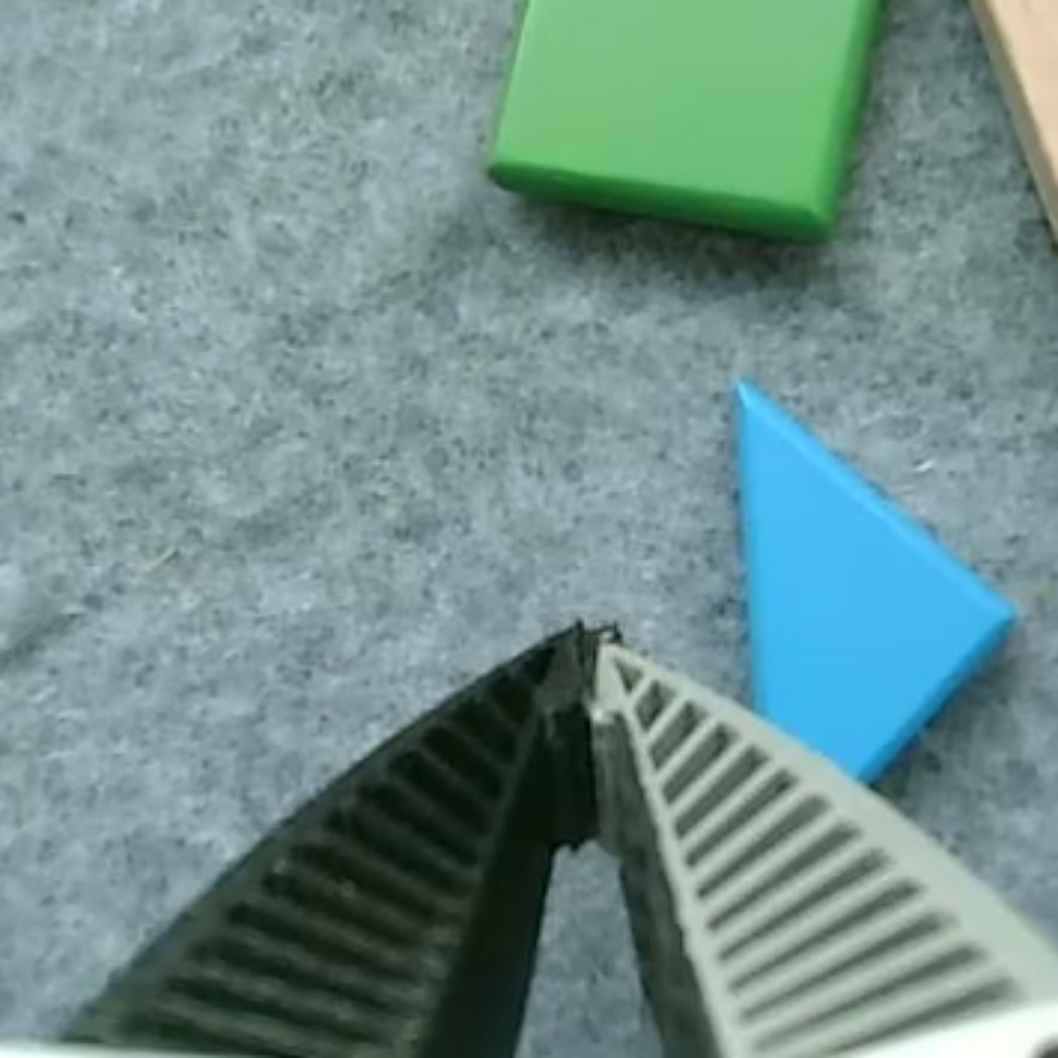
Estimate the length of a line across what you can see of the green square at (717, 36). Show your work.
Actual size ≈ 3.5 cm
Edge pixels: (526, 0), (865, 65)
Size in the image = √((865 - 526)² + (65 - 0)²) = 345 px
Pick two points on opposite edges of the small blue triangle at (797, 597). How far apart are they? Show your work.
Actual size ≈ 1.9 cm
Edge pixels: (751, 652), (882, 498)
Size in the image = √((882 - 751)² + (652 - 498)²) = 202 px
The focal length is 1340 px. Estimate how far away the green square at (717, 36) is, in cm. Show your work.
Depth = focal length · actual size / size in the image = 1340 · 3.5 / 345 = 13.6 cm
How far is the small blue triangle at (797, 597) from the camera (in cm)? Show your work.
Depth = focal length · actual size / size in the image = 1340 · 1.9 / 202 = 12.6 cm
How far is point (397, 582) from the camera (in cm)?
14.3
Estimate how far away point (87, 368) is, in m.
0.151
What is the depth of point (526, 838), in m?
0.104
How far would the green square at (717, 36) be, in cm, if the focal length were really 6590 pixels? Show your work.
Depth = focal length · actual size / size in the image = 6590 · 3.5 / 345 = 66.9 cm
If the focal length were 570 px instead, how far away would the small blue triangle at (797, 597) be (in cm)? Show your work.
Depth = focal length · actual size / size in the image = 570 · 1.9 / 202 = 5.4 cm
